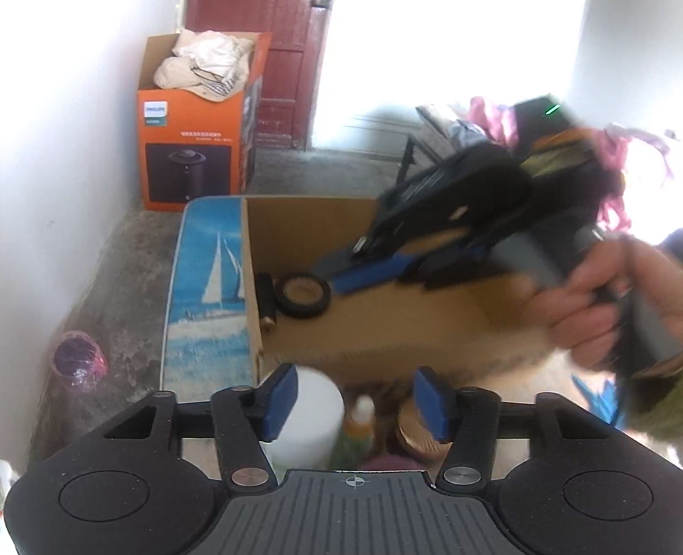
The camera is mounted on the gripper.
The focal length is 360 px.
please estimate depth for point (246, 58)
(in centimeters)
105.3 centimeters from the camera.
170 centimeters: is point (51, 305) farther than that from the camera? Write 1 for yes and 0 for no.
0
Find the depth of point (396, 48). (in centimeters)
Estimated at 169.3 centimeters.
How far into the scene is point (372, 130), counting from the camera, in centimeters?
The camera is 201.1 centimeters from point (372, 130).
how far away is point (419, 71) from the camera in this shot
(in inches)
That's 70.5 inches.
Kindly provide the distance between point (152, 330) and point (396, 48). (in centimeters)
Approximately 182.7 centimeters.
